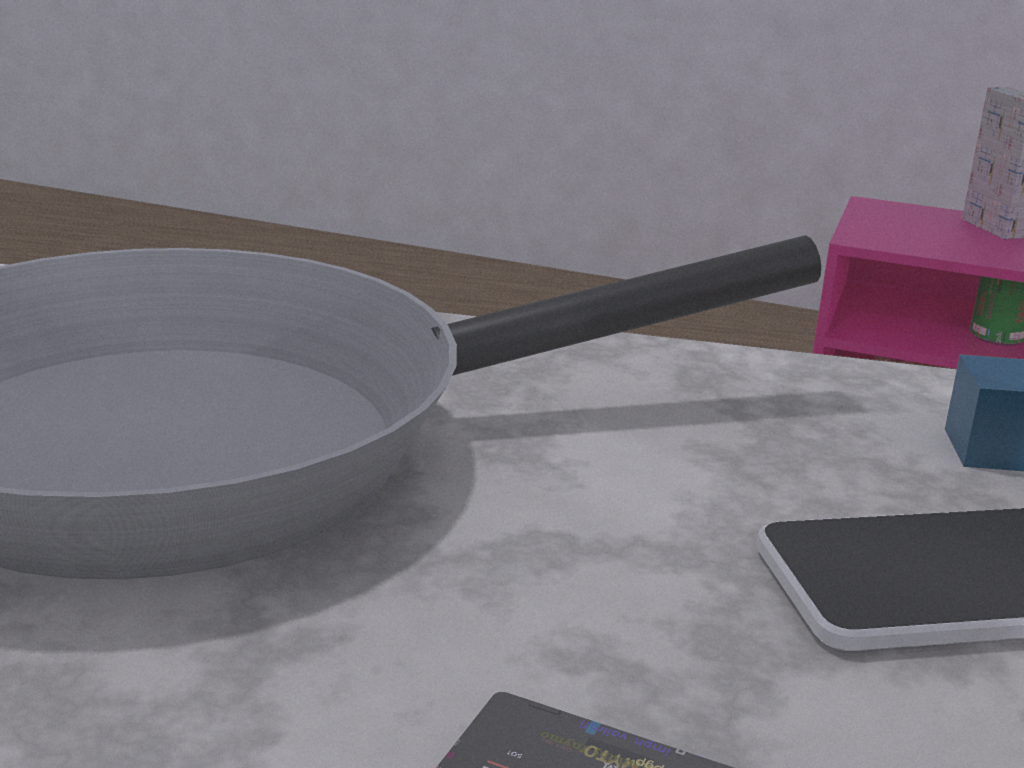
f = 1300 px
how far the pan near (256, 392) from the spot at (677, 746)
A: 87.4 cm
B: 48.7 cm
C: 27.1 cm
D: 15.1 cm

C: 27.1 cm

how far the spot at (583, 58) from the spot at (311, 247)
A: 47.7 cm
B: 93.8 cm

B: 93.8 cm

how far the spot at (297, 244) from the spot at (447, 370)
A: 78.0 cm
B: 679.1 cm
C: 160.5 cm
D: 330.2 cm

D: 330.2 cm

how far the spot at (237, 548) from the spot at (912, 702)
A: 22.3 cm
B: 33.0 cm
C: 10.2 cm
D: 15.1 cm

A: 22.3 cm

